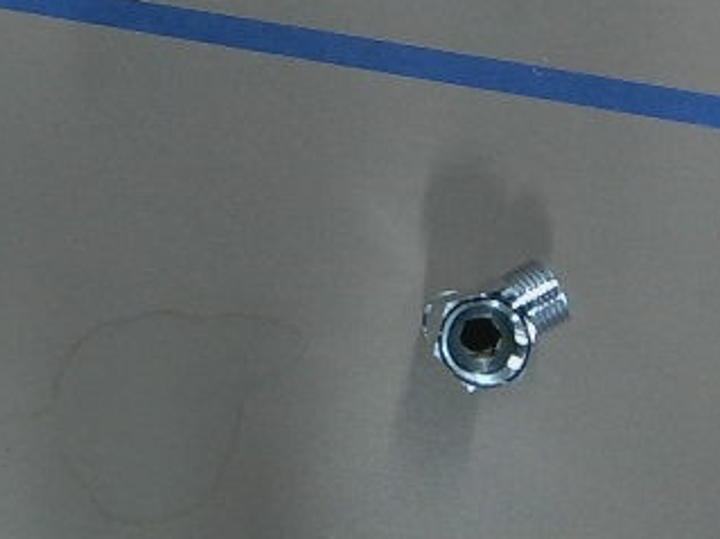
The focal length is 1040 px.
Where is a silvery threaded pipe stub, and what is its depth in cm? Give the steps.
Pixel: (481, 332)
Edge pixels: (486, 287), (516, 377)
Apparent span = √((516 - 486)² + (377 - 287)²) = 95 px
Physical span ≈ 2.5 cm
Distance = focal length · physical span / apparent span = 1040 · 2.5 / 95 = 27.4 cm
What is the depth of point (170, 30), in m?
0.336
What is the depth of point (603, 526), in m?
0.326
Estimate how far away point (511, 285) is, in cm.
29.7
